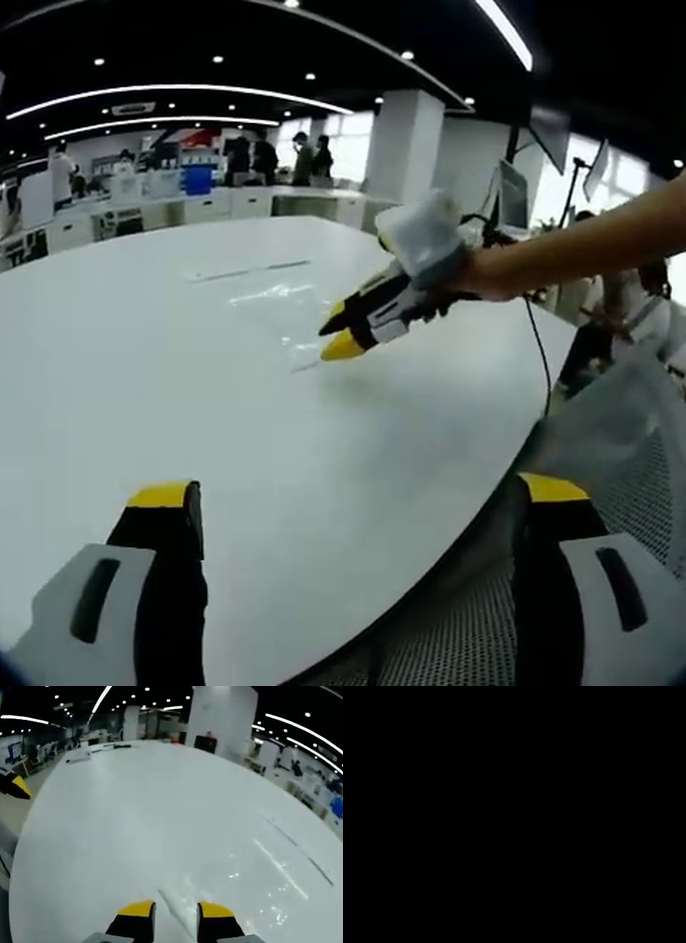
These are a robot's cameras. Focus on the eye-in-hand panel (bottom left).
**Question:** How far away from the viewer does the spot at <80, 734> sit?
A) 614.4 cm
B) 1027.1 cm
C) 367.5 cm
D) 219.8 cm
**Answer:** C

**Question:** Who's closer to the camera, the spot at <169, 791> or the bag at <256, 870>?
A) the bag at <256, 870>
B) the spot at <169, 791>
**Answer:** A

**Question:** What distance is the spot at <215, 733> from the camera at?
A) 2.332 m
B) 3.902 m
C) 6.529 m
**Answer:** A

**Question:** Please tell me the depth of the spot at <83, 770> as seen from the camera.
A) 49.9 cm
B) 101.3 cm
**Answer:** A

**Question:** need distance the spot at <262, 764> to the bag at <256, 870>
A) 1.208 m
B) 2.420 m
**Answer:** B

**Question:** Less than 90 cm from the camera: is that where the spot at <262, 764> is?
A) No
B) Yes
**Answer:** A

